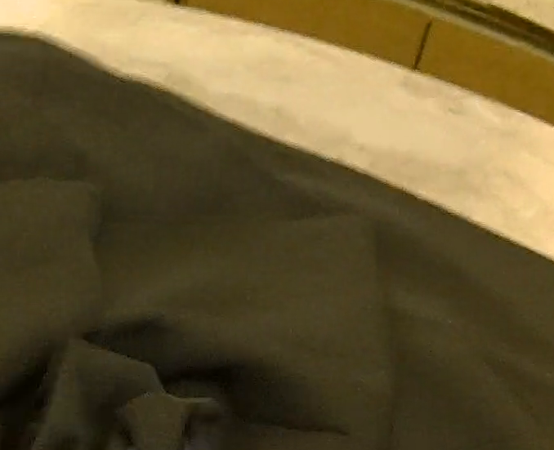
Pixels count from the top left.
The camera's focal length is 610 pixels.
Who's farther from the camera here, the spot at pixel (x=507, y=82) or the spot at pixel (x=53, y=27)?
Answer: The spot at pixel (x=507, y=82)
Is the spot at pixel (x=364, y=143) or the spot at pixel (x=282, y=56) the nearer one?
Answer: The spot at pixel (x=364, y=143)
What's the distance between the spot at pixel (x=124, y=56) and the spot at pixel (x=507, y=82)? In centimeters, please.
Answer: ~111.7 cm
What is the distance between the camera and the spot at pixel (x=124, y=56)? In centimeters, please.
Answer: ~44.8 cm
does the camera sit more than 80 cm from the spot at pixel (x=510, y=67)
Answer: Yes
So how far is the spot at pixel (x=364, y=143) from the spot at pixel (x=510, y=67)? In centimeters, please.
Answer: ~105.9 cm
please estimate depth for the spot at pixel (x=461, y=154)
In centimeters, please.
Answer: ~45.0 cm
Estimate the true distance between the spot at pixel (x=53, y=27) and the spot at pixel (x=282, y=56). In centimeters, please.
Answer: ~19.7 cm
